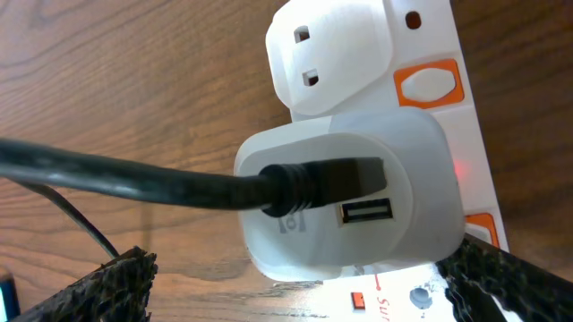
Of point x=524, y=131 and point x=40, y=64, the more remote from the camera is point x=40, y=64.
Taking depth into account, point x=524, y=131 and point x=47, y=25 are 13.6 inches apart.
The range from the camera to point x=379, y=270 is 3.0 inches.
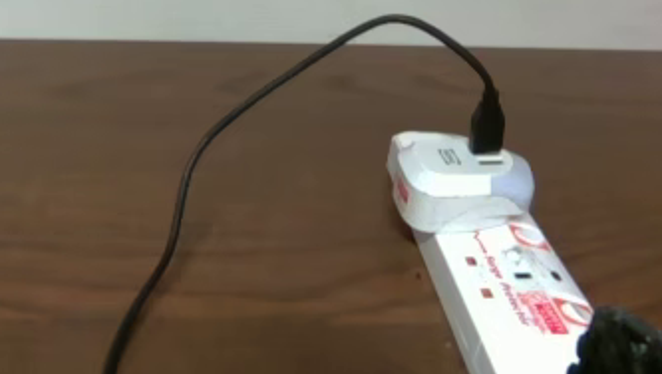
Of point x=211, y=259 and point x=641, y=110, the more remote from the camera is point x=641, y=110.
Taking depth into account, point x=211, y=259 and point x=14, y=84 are 10.7 inches apart.
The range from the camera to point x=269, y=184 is 16.6 inches.
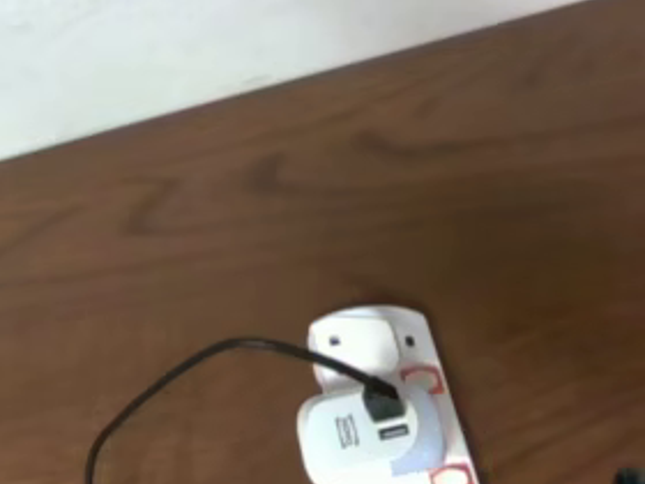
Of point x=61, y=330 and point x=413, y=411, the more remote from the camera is point x=61, y=330.
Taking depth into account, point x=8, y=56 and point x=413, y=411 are 14.0 inches apart.
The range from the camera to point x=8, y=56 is 19.4 inches.
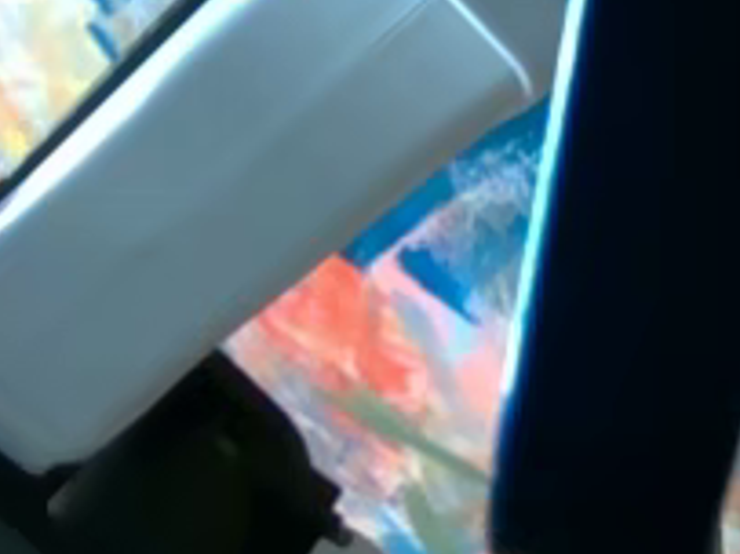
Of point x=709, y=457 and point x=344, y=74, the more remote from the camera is point x=344, y=74.
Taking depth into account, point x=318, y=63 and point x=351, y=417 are 37.4 inches apart.
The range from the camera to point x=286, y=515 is 13.4 inches.
